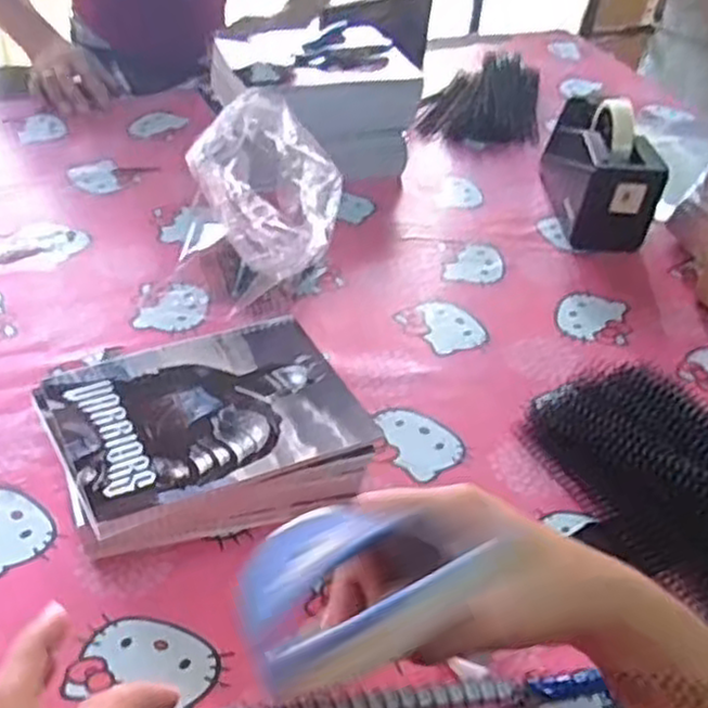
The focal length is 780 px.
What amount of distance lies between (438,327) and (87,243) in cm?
37.3

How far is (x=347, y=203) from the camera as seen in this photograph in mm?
929

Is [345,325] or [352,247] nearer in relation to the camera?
[345,325]

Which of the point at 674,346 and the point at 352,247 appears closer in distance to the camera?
the point at 674,346

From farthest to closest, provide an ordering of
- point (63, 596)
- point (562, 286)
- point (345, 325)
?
point (562, 286) > point (345, 325) > point (63, 596)

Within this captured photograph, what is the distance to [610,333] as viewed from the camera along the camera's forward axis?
2.543ft

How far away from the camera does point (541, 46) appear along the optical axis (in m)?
1.413

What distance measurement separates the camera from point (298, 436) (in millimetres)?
516

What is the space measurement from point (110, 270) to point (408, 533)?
1.825 feet

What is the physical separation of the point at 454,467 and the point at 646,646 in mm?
298

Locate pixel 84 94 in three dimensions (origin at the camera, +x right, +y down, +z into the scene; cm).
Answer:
(-35.4, -32.9, 105.6)

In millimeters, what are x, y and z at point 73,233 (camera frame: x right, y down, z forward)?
(-296, -122, 826)

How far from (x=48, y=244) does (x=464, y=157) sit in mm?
539

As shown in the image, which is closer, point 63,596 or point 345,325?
point 63,596

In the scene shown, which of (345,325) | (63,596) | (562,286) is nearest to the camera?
(63,596)

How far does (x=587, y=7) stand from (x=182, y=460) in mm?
2097

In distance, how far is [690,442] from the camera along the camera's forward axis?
571mm

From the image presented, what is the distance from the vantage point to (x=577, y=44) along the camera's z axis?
57.93 inches

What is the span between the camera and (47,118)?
104.2 cm

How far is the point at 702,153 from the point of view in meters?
1.116

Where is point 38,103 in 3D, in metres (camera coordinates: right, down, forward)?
(-0.417, -0.321, 1.059)

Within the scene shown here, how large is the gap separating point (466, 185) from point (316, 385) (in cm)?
51.4

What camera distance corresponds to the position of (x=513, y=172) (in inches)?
40.99
